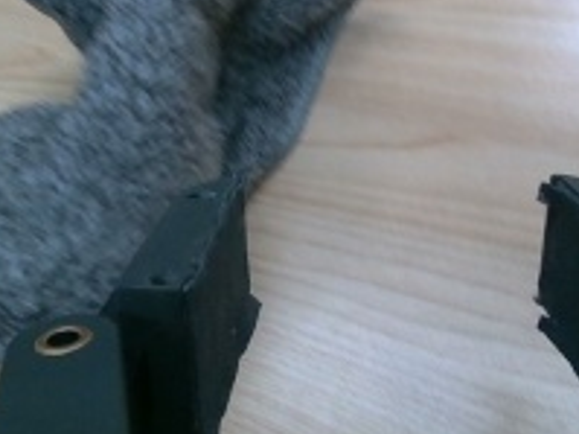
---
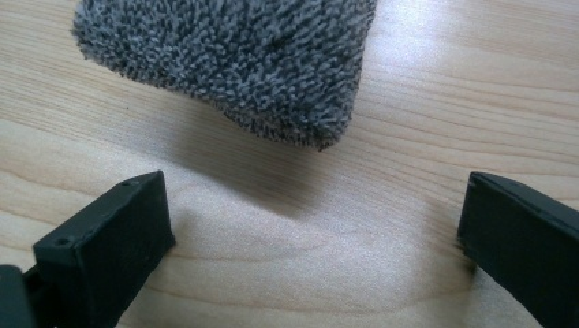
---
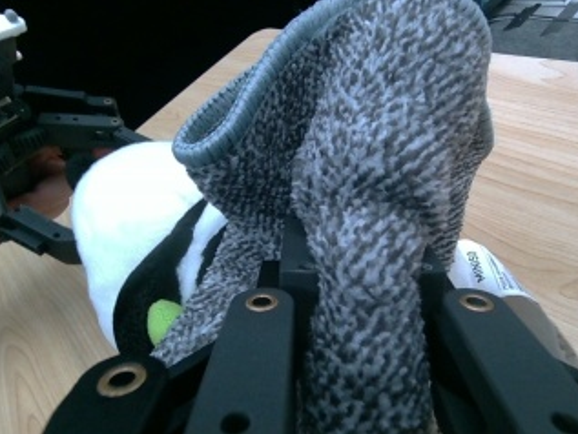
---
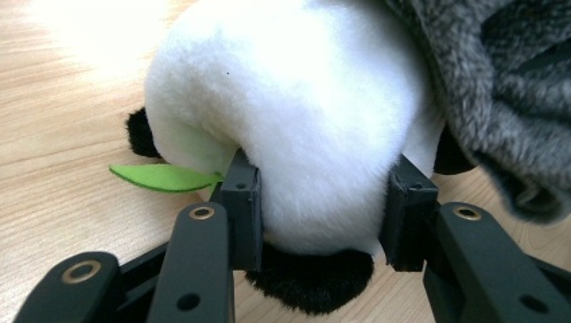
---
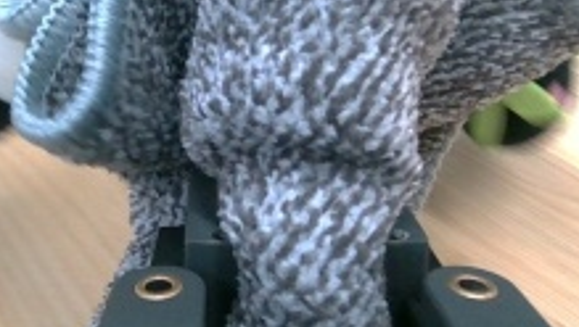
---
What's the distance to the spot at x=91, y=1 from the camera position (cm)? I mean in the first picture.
16.6 cm
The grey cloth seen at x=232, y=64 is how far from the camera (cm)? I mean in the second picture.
6.8 cm
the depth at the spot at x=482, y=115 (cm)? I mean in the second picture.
11.8 cm
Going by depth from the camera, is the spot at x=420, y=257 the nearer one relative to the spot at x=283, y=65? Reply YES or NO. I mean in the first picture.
YES
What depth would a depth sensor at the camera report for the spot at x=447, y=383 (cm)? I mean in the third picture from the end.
6.6 cm
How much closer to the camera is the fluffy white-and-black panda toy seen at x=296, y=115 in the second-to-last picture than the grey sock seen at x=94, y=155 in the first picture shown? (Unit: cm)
6.8 cm
